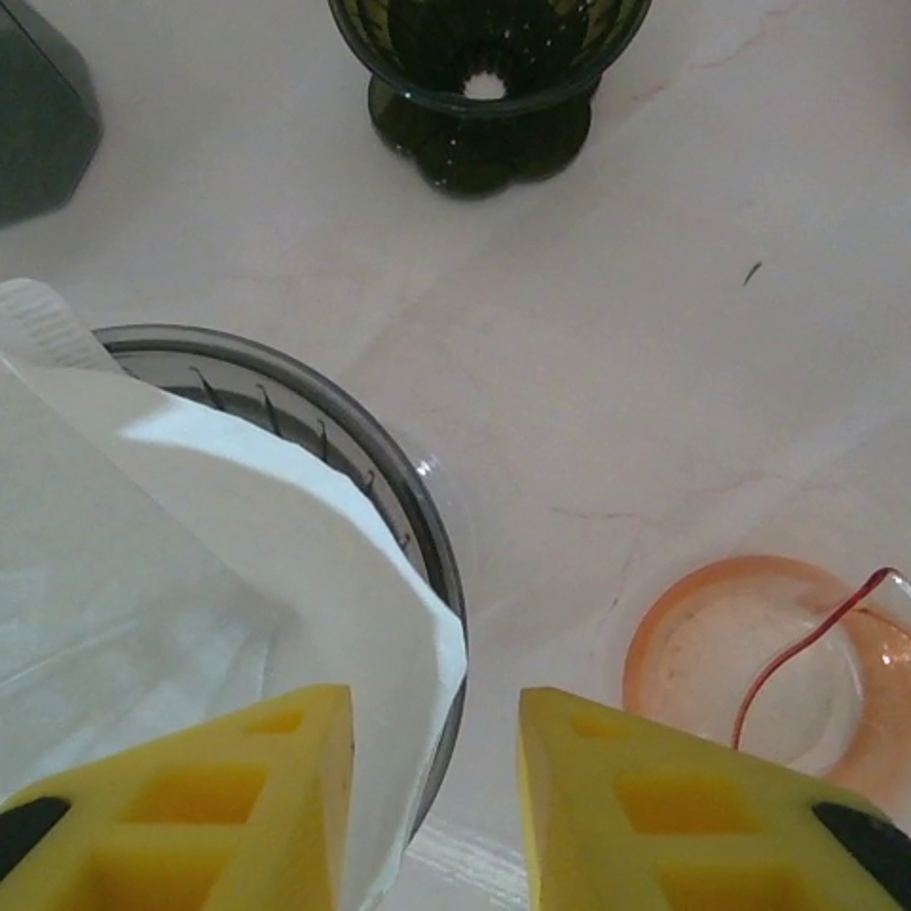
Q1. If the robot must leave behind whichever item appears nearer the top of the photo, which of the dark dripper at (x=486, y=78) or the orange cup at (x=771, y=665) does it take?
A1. the orange cup

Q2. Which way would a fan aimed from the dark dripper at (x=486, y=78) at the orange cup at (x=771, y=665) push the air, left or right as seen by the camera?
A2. right

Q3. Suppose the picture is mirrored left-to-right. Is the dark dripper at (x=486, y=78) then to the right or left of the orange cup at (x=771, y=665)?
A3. right

